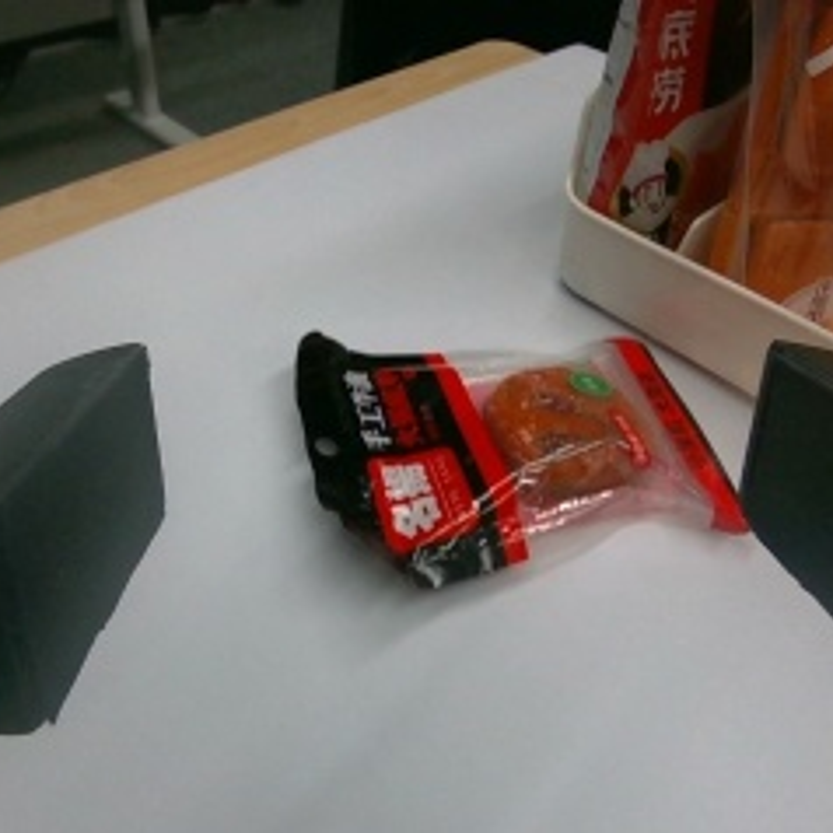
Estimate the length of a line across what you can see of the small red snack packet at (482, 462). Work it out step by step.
Physical span ≈ 14.9 cm
Edges: (311, 458), (720, 468)
Span in pixels = √((720 - 311)² + (468 - 458)²) = 409 px
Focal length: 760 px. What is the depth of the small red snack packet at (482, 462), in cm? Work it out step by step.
Depth = focal length · physical span / span in pixels = 760 · 14.9 / 409 = 27.7 cm
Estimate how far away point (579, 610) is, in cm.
24.8
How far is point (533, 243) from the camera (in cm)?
40.0
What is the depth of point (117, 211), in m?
0.41
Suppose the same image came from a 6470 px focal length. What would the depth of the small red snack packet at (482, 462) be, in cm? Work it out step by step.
Depth = focal length · physical span / span in pixels = 6470 · 14.9 / 409 = 235.7 cm
